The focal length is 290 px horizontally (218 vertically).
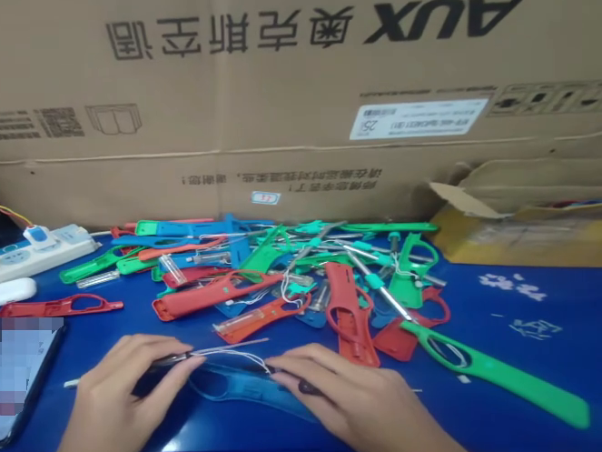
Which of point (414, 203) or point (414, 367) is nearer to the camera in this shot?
point (414, 367)

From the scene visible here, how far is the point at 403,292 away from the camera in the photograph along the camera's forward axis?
394 millimetres

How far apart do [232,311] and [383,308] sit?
181mm

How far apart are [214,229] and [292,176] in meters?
0.151

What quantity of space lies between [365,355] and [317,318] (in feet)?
0.216

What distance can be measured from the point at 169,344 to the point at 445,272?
0.404 metres

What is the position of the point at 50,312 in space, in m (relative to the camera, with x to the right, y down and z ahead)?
(-0.301, 0.136, 0.273)

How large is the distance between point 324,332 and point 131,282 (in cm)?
26.2

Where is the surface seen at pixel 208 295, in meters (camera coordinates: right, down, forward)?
(-0.105, 0.105, 0.315)

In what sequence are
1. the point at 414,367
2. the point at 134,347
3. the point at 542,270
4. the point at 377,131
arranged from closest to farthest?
1. the point at 134,347
2. the point at 414,367
3. the point at 377,131
4. the point at 542,270

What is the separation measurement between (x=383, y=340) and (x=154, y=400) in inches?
9.51

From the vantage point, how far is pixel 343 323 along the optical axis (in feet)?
1.105

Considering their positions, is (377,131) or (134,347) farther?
(377,131)

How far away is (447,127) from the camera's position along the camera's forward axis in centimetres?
45.6

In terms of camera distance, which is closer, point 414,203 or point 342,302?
point 342,302

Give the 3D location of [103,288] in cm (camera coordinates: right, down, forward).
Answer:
(-25.8, 10.6, 32.5)

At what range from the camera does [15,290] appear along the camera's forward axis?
11.09 inches

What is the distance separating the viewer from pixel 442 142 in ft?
1.560

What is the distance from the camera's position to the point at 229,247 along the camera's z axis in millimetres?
400

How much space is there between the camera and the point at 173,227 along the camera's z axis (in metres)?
0.414

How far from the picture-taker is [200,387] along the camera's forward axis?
0.760 feet

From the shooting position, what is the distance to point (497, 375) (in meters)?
0.309

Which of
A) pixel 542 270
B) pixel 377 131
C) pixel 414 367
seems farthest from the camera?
pixel 542 270
